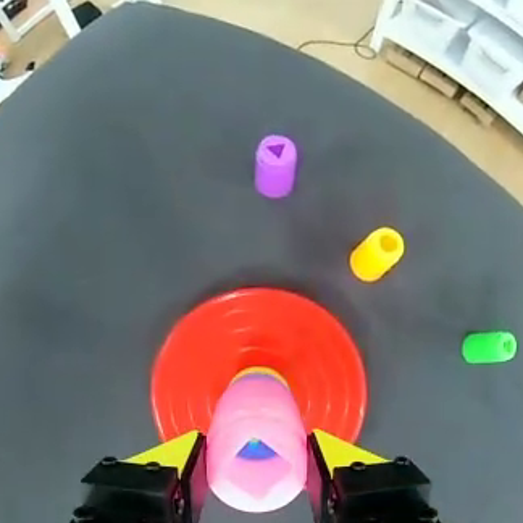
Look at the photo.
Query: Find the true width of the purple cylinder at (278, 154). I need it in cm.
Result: 3.2 centimeters
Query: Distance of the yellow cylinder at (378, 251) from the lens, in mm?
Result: 233 millimeters
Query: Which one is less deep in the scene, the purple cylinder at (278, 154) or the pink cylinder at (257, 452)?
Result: the pink cylinder
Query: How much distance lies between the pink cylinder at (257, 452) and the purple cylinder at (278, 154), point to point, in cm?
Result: 23.3 centimeters
